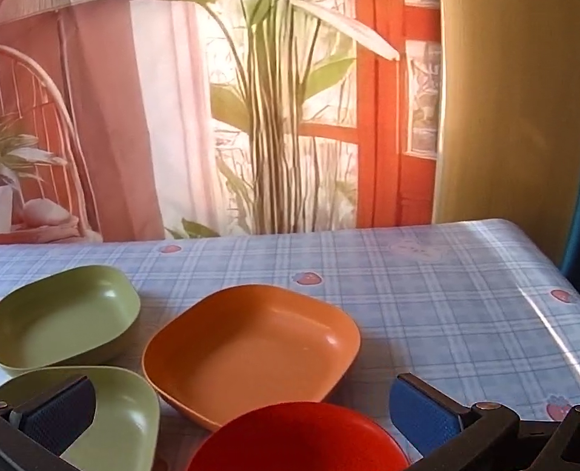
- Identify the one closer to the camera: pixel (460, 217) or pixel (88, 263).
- pixel (88, 263)
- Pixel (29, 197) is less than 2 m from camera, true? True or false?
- true
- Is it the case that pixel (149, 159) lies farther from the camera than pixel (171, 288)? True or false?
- true
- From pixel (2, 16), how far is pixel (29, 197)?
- 0.299 m
